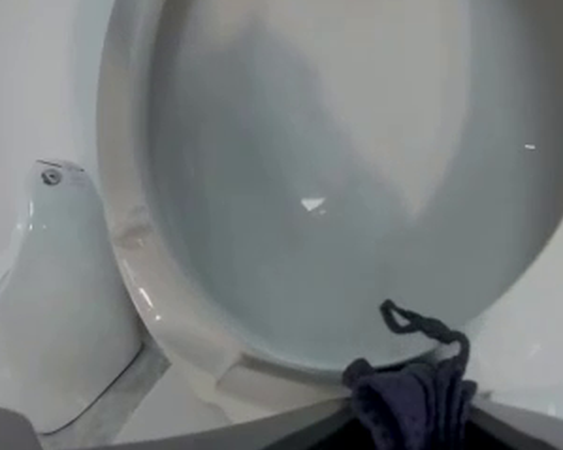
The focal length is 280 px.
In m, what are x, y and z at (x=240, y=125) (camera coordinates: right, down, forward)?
(-0.027, -0.059, 0.181)

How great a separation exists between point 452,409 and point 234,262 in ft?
0.487

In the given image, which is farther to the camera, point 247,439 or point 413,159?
point 413,159

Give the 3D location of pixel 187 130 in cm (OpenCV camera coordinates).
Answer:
(-6.2, -5.9, 19.3)

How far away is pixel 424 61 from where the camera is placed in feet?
0.419

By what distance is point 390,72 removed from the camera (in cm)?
13.7

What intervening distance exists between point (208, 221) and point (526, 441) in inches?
7.54

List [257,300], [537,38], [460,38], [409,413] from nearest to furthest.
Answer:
[409,413], [537,38], [460,38], [257,300]

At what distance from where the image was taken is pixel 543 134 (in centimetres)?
9.2

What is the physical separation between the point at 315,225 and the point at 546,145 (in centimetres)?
13.0

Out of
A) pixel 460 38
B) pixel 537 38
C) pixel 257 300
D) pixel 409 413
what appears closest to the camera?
pixel 409 413

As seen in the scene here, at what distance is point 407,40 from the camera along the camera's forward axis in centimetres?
13.1

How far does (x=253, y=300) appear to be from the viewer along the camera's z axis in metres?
0.181

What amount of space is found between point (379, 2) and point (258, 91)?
0.280 feet

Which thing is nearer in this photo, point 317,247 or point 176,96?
point 317,247

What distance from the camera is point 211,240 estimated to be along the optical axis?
19.2 centimetres

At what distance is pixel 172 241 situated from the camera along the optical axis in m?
0.202

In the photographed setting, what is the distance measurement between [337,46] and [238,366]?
0.208 meters

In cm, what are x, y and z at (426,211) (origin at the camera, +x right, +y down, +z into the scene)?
(7.2, -0.8, 13.3)

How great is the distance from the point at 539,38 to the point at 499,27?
0.021 m

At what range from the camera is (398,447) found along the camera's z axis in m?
0.065

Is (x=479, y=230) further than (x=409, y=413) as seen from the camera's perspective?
Yes

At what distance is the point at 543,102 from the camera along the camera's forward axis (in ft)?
0.298
